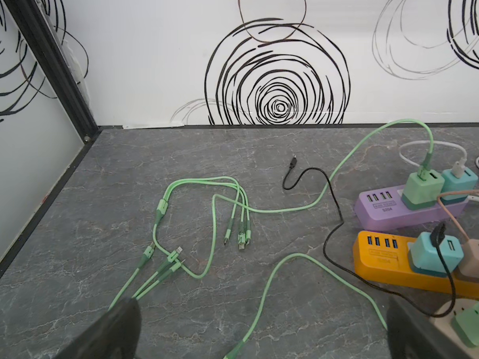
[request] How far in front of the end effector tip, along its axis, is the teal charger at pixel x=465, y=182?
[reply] about 24.4 centimetres
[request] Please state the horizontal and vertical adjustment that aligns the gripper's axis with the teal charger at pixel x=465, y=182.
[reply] 27.9 centimetres right / 10.2 centimetres down
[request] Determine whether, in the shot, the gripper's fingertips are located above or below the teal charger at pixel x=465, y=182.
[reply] below
